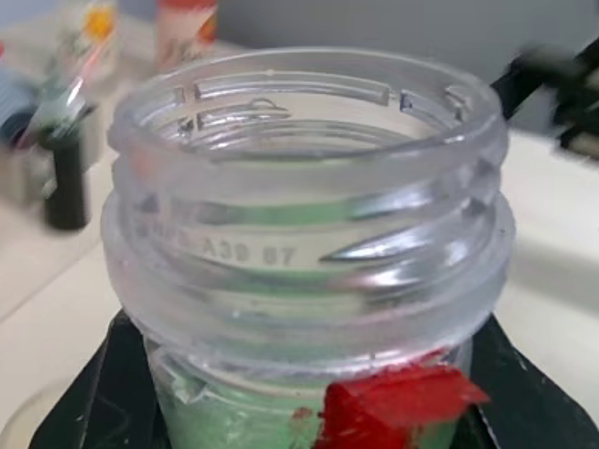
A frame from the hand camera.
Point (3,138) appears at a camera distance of 50cm.
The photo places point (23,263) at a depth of 45cm.
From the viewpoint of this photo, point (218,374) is 6cm away.
